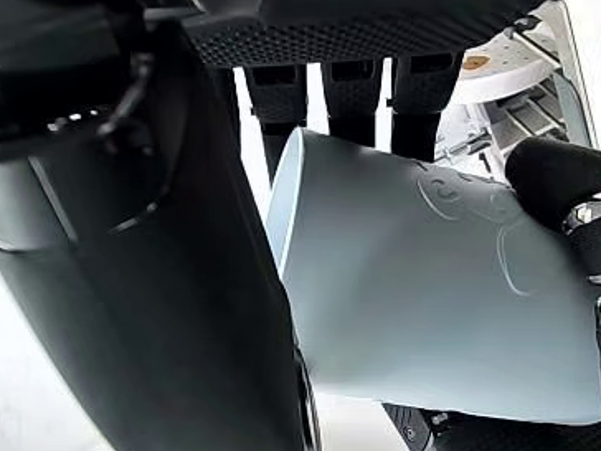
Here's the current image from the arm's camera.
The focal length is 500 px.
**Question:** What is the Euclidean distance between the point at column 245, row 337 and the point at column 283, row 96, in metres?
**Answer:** 0.078 m

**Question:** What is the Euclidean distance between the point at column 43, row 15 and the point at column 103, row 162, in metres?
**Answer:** 0.016 m

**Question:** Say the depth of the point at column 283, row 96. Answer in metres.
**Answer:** 0.131 m

